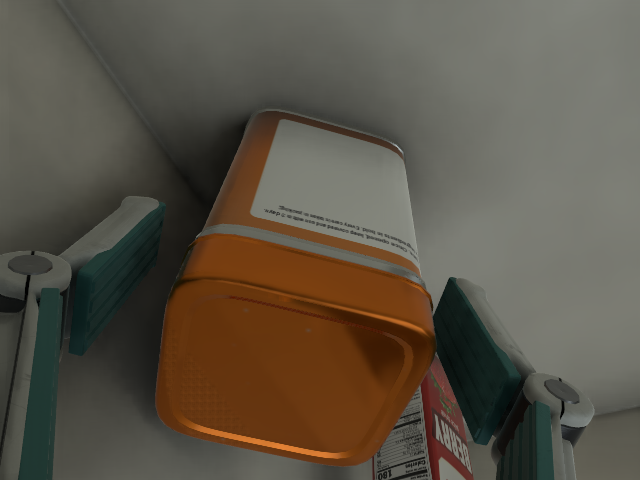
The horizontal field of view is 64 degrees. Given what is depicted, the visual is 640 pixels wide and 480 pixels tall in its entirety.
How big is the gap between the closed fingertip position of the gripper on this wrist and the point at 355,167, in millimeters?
54

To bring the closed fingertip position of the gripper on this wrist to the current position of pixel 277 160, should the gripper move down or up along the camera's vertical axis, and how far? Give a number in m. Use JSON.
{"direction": "up", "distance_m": 0.044}

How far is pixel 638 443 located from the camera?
1.011ft

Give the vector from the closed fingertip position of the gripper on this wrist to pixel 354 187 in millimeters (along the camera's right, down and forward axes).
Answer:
(18, -34, 12)

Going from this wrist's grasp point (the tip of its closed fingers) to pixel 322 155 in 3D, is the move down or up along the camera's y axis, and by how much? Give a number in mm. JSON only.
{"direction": "up", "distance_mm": 48}

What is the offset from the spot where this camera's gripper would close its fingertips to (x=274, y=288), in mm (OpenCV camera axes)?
(-6, -3, -41)

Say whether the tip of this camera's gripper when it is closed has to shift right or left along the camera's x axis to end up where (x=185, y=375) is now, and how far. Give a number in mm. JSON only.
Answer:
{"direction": "left", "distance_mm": 35}

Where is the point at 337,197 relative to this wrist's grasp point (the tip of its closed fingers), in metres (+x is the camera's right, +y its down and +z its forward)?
(0.012, -0.030, 0.003)

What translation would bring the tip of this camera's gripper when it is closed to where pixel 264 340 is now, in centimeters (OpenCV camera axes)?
(-1.0, 1.3, -2.9)

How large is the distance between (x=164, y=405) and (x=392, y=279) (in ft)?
0.274

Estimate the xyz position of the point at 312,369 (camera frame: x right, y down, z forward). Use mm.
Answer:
(-2, 38, 148)

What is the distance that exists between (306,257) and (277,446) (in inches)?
2.85

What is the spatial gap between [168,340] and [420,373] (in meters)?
0.072

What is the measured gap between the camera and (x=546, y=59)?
204 millimetres

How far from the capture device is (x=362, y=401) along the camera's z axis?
15.6 centimetres

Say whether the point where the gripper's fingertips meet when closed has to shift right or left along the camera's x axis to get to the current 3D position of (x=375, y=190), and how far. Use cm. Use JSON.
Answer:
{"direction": "right", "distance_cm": 2.6}

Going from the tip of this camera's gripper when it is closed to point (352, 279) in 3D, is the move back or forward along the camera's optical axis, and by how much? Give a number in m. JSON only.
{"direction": "back", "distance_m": 0.031}

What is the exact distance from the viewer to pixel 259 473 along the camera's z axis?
0.221m

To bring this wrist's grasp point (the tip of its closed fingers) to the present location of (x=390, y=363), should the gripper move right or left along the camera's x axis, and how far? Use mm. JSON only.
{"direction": "right", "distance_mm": 26}

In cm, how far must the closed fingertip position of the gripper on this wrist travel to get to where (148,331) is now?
6.2
